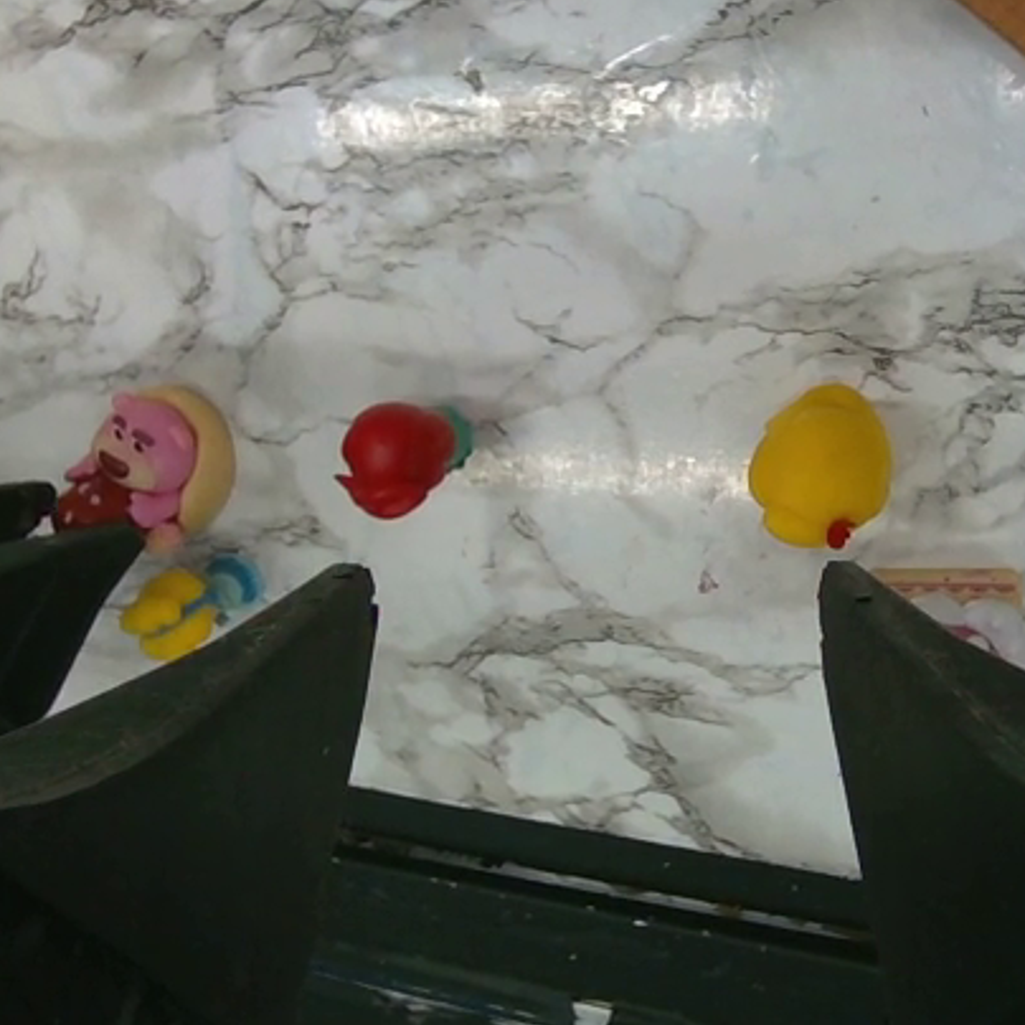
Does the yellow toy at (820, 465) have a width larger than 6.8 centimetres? no
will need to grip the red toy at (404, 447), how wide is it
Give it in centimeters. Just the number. 4.1
